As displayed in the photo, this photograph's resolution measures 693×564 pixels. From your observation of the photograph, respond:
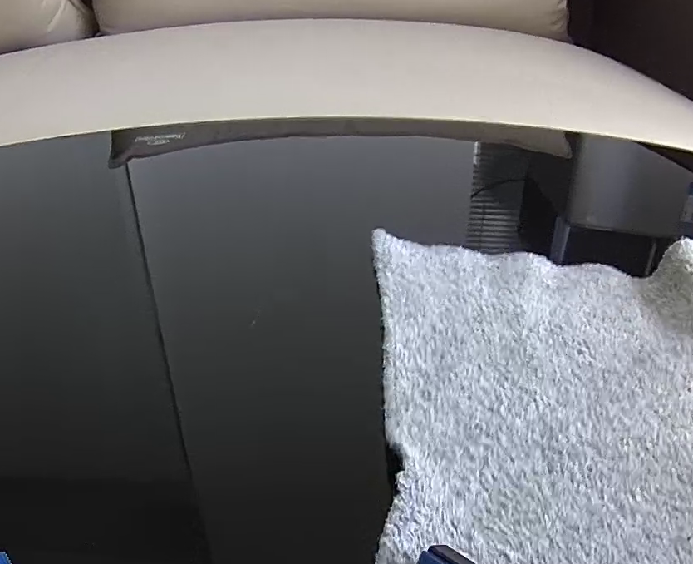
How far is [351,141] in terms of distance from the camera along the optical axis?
424 mm

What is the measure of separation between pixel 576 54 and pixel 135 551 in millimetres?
1027

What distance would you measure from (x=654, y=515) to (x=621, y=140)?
381 mm

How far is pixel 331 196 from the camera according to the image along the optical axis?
34.9 centimetres

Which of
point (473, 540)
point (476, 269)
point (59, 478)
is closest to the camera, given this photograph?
point (473, 540)

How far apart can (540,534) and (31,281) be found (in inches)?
9.94

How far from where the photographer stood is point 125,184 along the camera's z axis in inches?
14.50

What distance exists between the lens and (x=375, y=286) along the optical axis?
0.897 feet

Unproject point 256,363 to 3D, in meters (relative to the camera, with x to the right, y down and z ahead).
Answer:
(-0.034, 0.030, 0.230)

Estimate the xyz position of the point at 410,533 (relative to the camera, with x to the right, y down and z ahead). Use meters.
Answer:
(0.019, 0.066, 0.158)

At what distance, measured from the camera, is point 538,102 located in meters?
0.648

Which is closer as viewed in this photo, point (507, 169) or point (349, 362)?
point (349, 362)

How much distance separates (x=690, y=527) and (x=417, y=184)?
0.250 m

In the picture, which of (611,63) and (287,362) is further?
(611,63)

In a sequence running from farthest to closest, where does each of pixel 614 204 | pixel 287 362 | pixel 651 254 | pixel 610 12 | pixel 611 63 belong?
pixel 610 12
pixel 611 63
pixel 614 204
pixel 651 254
pixel 287 362

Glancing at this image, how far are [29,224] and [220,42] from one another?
0.593 m

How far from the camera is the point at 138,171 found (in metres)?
0.383

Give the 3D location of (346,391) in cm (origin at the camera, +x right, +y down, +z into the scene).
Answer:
(0.0, 3.9, 21.9)

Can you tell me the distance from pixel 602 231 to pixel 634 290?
7.3 cm

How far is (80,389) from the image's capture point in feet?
0.707

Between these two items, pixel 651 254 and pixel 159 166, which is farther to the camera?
pixel 159 166

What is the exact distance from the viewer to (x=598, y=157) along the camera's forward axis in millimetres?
434

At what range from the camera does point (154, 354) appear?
233mm
